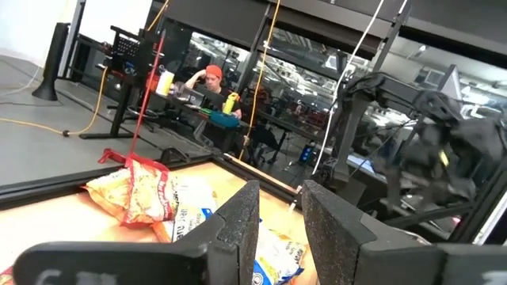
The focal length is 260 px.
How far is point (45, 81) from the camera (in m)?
3.08
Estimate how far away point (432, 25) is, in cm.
285.2
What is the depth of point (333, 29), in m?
3.06
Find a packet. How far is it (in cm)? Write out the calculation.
Location: (152, 195)
Edge pixels: (129, 190), (175, 194)
Size in the image = √((175 − 129)² + (194 − 190)²) = 46 px
True size ≈ 7.9 cm
Distance from the camera = focal length × true size ÷ size in the image = 260 × 7.9 ÷ 46 = 44.7 cm
